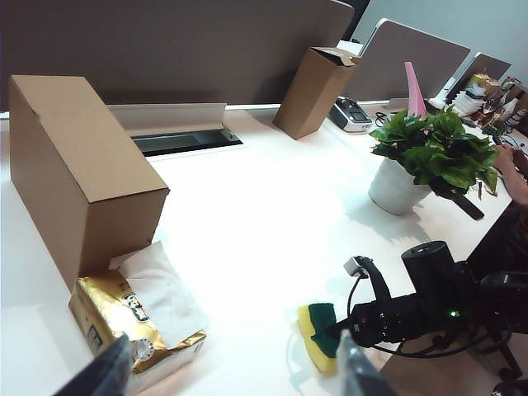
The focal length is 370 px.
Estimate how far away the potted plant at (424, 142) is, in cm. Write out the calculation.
Actual span ~ 20.2 cm
Opposite edges: (417, 115), (437, 194)
Span in the image = sqrt((437 - 417)**2 + (194 - 115)**2) = 81 px
Distance from the camera = focal length * actual span / span in the image = 370 * 20.2 / 81 = 92.3 cm
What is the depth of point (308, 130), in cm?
113.9
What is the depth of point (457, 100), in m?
2.442
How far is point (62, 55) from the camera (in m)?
0.632
